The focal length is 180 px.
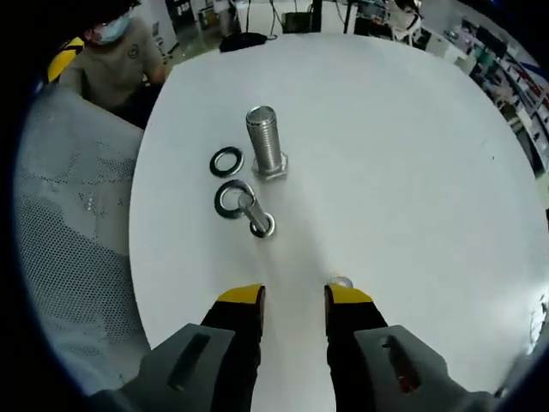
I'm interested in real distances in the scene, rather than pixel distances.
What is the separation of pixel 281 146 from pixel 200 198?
9.2cm

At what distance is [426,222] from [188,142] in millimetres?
269

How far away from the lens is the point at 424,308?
0.352 feet

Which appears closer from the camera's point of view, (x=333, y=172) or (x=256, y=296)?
(x=256, y=296)

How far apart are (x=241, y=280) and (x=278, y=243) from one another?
41 millimetres

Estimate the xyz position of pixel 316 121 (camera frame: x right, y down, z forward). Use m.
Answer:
(0.033, -0.092, 0.180)

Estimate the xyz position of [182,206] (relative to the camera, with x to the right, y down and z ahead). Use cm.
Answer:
(-9.9, 0.0, 15.3)

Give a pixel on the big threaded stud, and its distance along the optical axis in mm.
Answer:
(263, 142), 112 mm

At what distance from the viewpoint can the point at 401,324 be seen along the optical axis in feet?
0.35

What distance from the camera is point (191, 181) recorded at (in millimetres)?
161

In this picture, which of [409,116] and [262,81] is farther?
[262,81]

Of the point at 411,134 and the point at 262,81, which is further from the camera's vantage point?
the point at 262,81

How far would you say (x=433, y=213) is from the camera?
0.14 meters

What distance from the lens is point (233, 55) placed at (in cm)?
27.1

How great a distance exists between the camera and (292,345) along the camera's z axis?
108mm

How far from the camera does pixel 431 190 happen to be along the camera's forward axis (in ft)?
0.48

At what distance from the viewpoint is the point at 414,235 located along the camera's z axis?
0.433 ft

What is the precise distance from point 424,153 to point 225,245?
0.23 m

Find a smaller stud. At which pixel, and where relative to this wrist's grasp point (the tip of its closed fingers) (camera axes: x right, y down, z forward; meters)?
(256,215), offset (-0.028, -0.050, -0.026)
